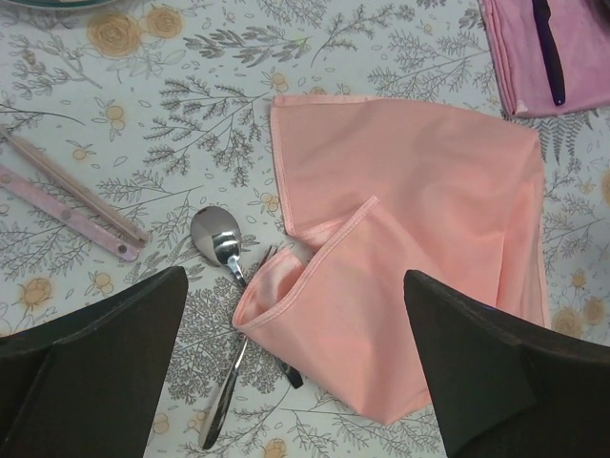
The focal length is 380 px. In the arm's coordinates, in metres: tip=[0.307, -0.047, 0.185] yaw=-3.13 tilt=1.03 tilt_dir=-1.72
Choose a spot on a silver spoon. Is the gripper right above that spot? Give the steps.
Silver spoon: pixel (214, 228)
Where the gripper would land: (244, 279)
Error right in the image ≈ -0.025 m
Error up in the image ≈ 0.040 m
Image right, in the arm's axes = (cos(yaw), sin(yaw)) = (cos(-3.13), sin(-3.13)) = (-1.000, -0.012)
Image up, in the arm's axes = (-sin(yaw), cos(yaw)) = (0.012, -1.000)
Move = error right × image right + error up × image up = -0.025 × (-1.000, -0.012) + 0.040 × (0.012, -1.000) = (0.025, -0.040) m
Target = tip + move = (0.307, -0.047) + (0.025, -0.040) = (0.332, -0.087) m
Distance to move = √(0.025² + (-0.040)²) = 0.047 m
Lined up (within 0.02 m)? 0.047 ≥ 0.02, so no
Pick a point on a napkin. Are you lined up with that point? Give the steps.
Napkin: pixel (395, 186)
Where the gripper would land: (244, 279)
Error right in the image ≈ 0.138 m
Error up in the image ≈ 0.087 m
Image right, in the arm's axes = (cos(yaw), sin(yaw)) = (cos(-3.13), sin(-3.13)) = (-1.000, -0.012)
Image up, in the arm's axes = (-sin(yaw), cos(yaw)) = (0.012, -1.000)
Move = error right × image right + error up × image up = 0.138 × (-1.000, -0.012) + 0.087 × (0.012, -1.000) = (-0.137, -0.089) m
Target = tip + move = (0.307, -0.047) + (-0.137, -0.089) = (0.170, -0.136) m
Distance to move = √((-0.137)² + (-0.089)²) = 0.163 m
Lined up (within 0.02 m)? 0.163 ≥ 0.02, so no
